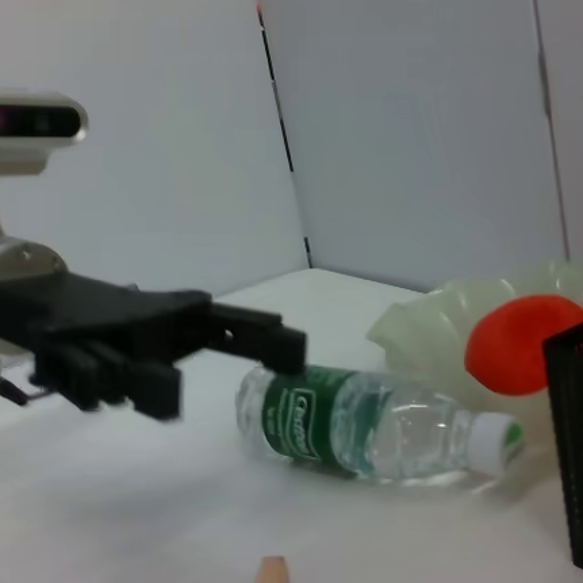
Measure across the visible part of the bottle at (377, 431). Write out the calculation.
True size ≈ 6.0 cm
Edges: (369, 478), (388, 375)
Size in pixels = √((388 − 369)² + (478 − 375)²) = 105 px
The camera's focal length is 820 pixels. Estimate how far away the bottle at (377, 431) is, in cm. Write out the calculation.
Distance = focal length × true size ÷ size in pixels = 820 × 6.0 ÷ 105 = 46.9 cm
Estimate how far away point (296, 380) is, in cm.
50.5
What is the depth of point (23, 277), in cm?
41.4
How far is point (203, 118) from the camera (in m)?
0.92
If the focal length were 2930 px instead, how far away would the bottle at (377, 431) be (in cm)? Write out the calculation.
Distance = focal length × true size ÷ size in pixels = 2930 × 6.0 ÷ 105 = 167.4 cm
